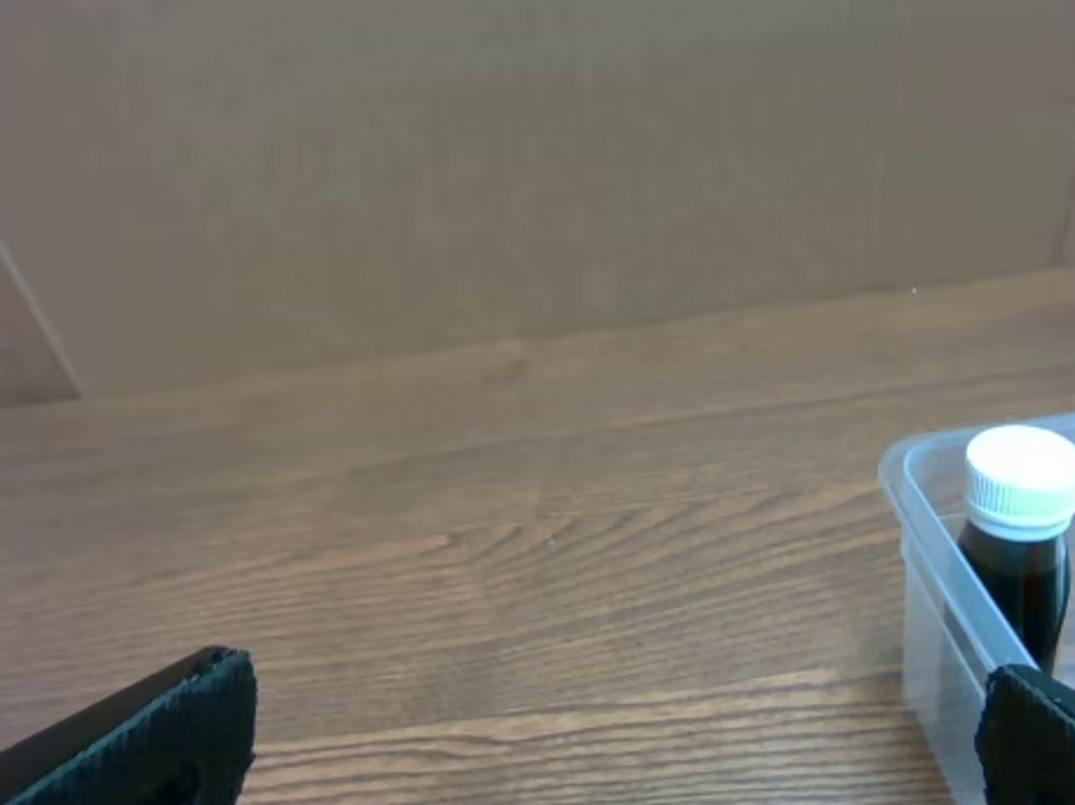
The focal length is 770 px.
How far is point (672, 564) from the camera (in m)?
0.36
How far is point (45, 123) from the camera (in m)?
0.52
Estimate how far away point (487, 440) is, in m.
0.49
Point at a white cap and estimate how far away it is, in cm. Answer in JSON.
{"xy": [1022, 458], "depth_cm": 21.1}
